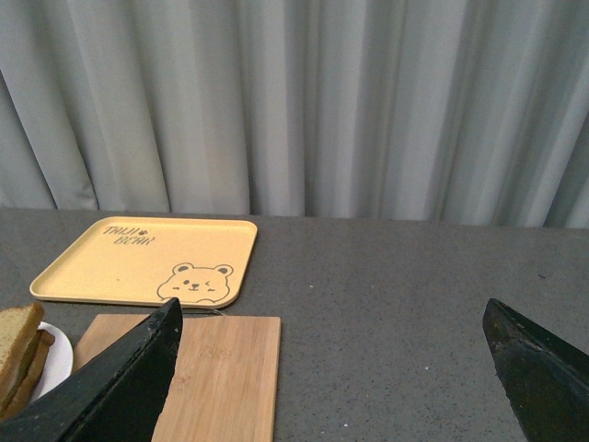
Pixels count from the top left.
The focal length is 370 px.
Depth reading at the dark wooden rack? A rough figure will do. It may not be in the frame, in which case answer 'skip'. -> skip
Is pixel (569,261) at less than 100cm from the camera? -> Yep
The sandwich — depth? A rough figure will do. It may not be in the frame, in which case answer 'skip'. -> ~35cm
